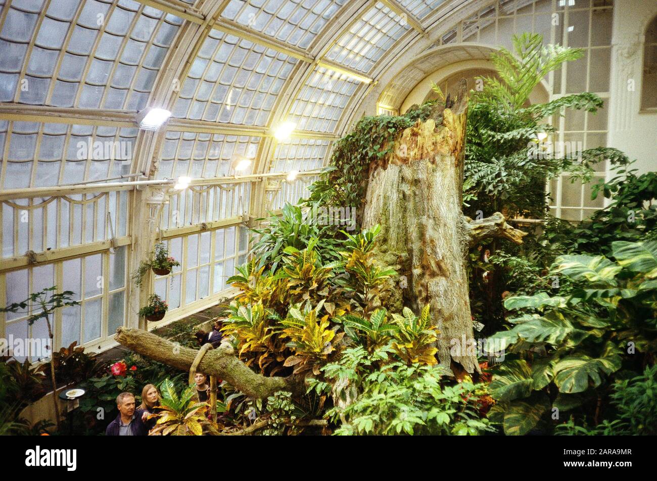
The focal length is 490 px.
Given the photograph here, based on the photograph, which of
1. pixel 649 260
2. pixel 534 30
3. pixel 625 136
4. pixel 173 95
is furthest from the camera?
pixel 534 30

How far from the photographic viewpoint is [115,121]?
8891 mm

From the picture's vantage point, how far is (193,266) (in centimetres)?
1218

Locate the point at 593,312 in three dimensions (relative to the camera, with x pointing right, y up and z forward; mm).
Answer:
(2502, -681, 4617)

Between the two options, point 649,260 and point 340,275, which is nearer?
point 649,260

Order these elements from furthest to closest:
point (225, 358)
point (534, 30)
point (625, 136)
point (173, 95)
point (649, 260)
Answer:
point (534, 30), point (173, 95), point (625, 136), point (225, 358), point (649, 260)

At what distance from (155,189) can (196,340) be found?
332 cm

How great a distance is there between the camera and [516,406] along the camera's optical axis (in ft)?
14.0

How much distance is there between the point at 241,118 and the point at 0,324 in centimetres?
749

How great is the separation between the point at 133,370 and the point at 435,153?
535cm

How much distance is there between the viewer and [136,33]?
8656mm

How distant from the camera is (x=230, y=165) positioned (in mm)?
13250

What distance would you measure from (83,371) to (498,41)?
1362cm

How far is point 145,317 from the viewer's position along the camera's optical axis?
32.2 ft

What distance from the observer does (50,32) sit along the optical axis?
728cm

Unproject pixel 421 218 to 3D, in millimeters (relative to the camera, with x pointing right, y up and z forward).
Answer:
(1130, 268, 5949)

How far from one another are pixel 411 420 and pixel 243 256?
1073 cm

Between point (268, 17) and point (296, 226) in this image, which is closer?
point (296, 226)

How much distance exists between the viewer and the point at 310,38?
12984mm

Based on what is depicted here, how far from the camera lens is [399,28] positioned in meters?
15.9

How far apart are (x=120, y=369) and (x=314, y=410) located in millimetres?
3052

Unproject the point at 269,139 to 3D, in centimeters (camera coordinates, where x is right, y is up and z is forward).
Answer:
(-171, 291, 1402)

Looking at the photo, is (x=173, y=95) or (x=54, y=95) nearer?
(x=54, y=95)
